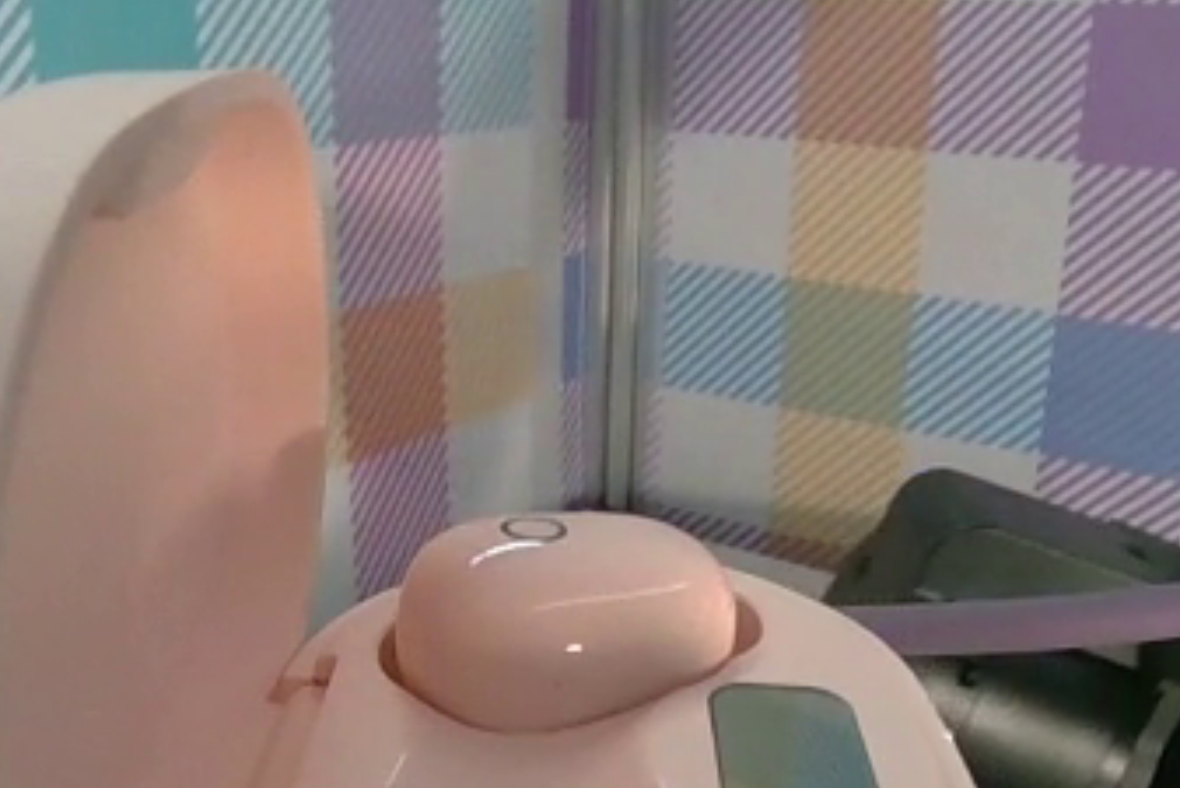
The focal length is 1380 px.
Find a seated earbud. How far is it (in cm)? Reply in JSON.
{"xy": [544, 621], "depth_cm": 8.0}
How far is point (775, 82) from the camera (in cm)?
87.3
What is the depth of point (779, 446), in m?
0.936
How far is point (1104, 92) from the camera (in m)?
0.768
